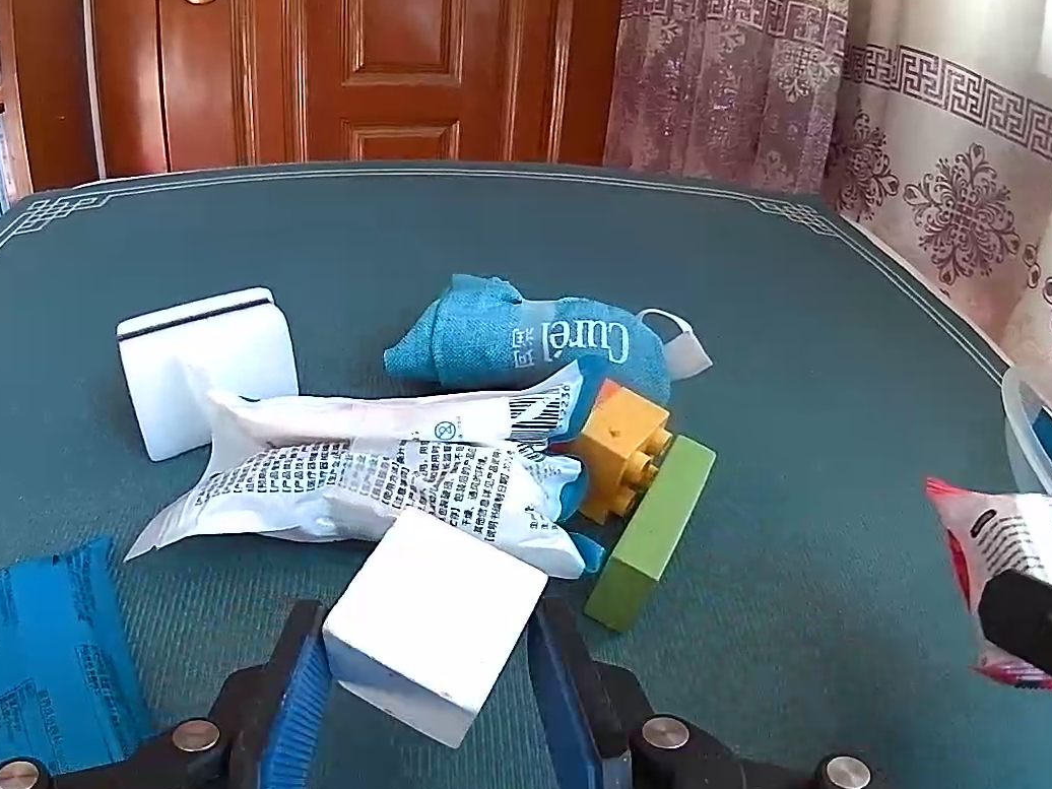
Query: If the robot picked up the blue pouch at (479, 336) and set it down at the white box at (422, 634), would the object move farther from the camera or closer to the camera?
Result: closer
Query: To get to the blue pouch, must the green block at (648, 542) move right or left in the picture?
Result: left
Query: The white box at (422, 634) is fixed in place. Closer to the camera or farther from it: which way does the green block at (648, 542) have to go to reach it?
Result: closer
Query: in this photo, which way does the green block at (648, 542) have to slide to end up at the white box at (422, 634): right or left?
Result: left
